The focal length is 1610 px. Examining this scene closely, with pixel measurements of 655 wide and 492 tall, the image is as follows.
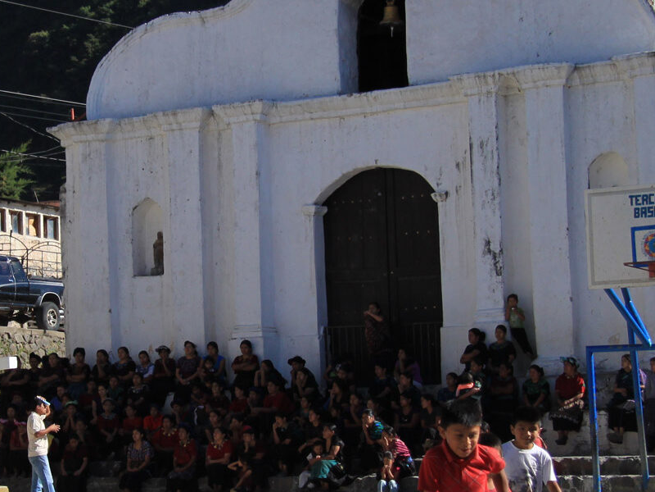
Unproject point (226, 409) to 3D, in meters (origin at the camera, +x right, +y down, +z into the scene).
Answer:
(-1.12, 1.81, 17.86)

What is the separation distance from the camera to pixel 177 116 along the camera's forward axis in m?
20.1

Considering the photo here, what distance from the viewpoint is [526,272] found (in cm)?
1832

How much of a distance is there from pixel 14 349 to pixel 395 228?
41.4ft

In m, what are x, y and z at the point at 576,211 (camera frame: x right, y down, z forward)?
(2.73, -0.37, 18.05)

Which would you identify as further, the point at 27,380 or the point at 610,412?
the point at 27,380

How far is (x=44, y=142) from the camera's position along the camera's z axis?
164 ft

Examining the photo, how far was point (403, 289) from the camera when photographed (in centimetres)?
1941

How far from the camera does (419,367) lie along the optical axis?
1840 centimetres

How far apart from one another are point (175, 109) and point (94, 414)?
14.1ft

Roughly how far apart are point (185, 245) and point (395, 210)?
2.69m

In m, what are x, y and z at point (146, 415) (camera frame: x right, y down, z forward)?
(-2.05, 1.92, 18.27)

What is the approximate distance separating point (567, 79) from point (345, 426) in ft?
15.1

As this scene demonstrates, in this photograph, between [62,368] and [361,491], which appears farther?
[62,368]

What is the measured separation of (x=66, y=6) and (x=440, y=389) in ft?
106

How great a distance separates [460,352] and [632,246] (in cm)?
430

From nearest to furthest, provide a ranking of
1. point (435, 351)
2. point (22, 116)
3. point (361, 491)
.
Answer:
point (361, 491) < point (435, 351) < point (22, 116)

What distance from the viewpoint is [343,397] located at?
56.5ft

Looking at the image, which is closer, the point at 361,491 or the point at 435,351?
the point at 361,491

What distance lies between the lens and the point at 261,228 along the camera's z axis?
64.4ft

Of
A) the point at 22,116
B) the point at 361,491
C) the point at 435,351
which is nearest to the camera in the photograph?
the point at 361,491

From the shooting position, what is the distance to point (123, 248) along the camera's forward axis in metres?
20.7

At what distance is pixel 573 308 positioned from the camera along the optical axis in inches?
704
